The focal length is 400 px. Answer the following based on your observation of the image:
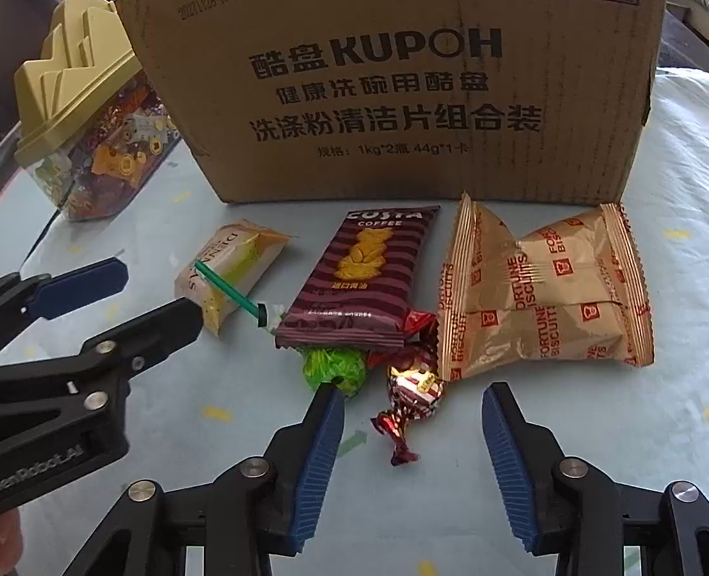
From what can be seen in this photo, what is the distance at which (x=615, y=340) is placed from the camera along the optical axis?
11.4cm

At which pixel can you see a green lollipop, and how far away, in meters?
(337,367), 0.136 meters

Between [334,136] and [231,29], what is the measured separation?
7.0 centimetres

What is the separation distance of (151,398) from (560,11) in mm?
238

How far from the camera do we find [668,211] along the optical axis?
153 millimetres

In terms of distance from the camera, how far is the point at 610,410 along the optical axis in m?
0.116

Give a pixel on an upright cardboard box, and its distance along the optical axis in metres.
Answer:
(408, 69), 0.134 metres

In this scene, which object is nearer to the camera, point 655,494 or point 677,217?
point 655,494

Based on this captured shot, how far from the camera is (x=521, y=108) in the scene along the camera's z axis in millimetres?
134

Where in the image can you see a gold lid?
(87,114)

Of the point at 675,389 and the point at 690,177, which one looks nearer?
the point at 675,389

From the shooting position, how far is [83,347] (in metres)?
0.107

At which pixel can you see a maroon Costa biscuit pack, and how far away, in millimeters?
(366,274), 151 millimeters

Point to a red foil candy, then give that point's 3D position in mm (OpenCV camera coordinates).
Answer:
(415, 393), at (20, 35, 128)

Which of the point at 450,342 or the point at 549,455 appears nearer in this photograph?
the point at 549,455

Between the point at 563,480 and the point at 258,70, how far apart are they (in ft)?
0.587

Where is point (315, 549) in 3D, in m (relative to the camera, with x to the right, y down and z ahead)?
(-0.017, 0.093, 0.119)

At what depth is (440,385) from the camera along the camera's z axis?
130mm

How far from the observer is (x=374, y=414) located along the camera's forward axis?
143 millimetres

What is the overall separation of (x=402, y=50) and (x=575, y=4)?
0.065m

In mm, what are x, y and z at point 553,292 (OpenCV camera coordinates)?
(62, 1, 113)

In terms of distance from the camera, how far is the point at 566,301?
112 millimetres
